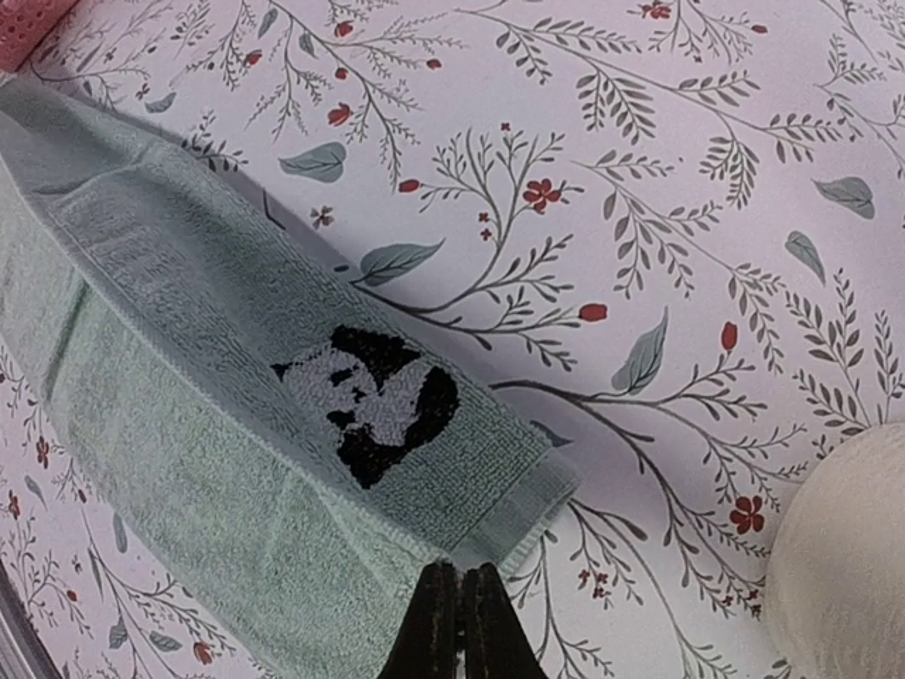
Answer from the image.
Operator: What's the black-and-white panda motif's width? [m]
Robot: 0.04 m
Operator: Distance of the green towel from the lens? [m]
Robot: 0.15 m
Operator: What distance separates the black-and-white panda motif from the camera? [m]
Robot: 0.16 m
